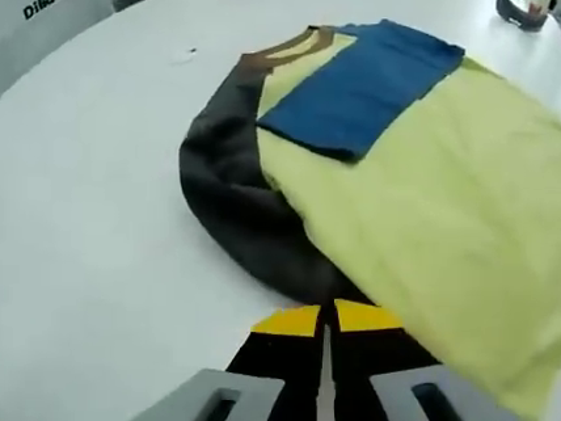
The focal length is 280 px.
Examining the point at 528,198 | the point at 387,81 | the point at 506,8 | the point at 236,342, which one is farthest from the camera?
the point at 506,8

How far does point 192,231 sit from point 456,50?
388mm

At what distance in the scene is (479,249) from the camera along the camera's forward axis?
154 millimetres

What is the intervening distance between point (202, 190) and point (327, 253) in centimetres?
8.5

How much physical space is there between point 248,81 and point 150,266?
19.8 cm

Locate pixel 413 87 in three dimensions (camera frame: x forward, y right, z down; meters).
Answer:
(0.246, 0.137, -0.128)

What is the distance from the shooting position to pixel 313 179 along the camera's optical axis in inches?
7.51

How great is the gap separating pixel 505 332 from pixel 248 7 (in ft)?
1.948

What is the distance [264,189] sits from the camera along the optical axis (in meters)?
0.177

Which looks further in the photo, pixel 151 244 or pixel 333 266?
pixel 151 244

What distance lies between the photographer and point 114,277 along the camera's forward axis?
0.562 ft

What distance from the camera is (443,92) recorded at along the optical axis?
245 millimetres

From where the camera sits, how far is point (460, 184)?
0.183 m

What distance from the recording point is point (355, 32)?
1.043ft

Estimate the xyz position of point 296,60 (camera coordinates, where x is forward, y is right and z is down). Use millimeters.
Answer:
(279, 15, -166)

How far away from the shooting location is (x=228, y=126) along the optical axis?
0.209m

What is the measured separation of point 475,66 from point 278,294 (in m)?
0.378

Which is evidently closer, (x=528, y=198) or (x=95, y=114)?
(x=528, y=198)

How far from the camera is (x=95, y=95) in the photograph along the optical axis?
1.000 ft

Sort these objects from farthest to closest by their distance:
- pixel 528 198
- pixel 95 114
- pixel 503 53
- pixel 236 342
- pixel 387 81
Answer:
pixel 503 53 > pixel 95 114 > pixel 387 81 > pixel 528 198 > pixel 236 342

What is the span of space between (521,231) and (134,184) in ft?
1.036

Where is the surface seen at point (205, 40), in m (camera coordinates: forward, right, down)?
(0.349, -0.122, -0.248)

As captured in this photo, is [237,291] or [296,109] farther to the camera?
[296,109]
